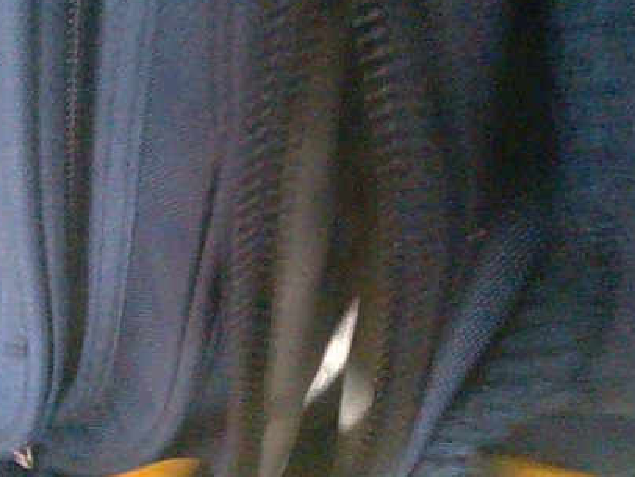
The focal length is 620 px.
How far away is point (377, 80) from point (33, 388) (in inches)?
3.68

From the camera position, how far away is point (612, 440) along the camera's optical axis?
0.274ft

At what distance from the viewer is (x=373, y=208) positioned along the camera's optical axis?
0.081m

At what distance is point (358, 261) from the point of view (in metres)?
0.085

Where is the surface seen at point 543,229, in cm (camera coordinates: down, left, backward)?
(-0.1, -2.9, -8.0)

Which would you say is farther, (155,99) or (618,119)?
(155,99)

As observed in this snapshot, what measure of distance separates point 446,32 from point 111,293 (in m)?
0.071

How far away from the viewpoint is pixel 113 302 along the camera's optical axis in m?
0.110

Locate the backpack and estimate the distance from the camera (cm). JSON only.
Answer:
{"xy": [452, 271], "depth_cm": 8.0}

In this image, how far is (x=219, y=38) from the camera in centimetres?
8.2

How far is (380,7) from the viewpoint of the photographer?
71 mm

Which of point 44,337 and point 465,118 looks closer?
point 465,118

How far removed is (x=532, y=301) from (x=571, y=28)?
0.033m

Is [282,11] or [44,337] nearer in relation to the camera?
[282,11]

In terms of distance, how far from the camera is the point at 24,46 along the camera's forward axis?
94 millimetres

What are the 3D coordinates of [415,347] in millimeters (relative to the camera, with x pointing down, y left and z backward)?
(14, -13, -81)

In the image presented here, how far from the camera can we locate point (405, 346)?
8.1cm

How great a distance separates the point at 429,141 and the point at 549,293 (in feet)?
0.083
